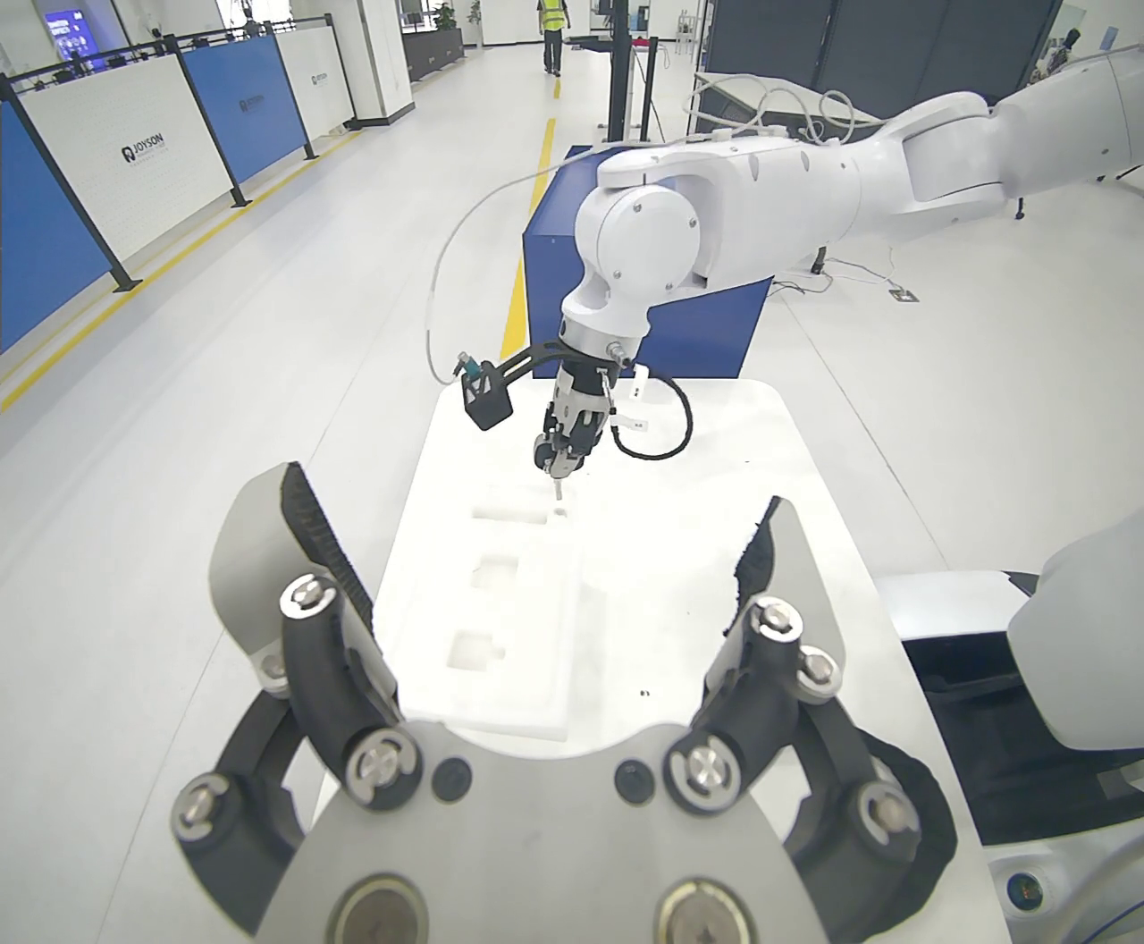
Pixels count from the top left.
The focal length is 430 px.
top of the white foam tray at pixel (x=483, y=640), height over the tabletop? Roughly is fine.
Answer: About 35 mm
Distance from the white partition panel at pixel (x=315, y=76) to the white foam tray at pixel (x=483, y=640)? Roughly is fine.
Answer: About 6221 mm
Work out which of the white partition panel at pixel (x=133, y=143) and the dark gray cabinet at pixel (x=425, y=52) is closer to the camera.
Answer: The white partition panel
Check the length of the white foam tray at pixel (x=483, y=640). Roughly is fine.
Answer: About 284 mm
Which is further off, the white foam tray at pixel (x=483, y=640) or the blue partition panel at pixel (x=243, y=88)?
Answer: The blue partition panel
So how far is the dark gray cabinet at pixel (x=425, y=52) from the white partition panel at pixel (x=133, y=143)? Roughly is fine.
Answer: About 4871 mm
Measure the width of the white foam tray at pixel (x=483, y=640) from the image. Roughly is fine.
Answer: About 196 mm
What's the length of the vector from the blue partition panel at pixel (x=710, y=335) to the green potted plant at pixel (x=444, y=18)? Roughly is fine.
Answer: About 7753 mm
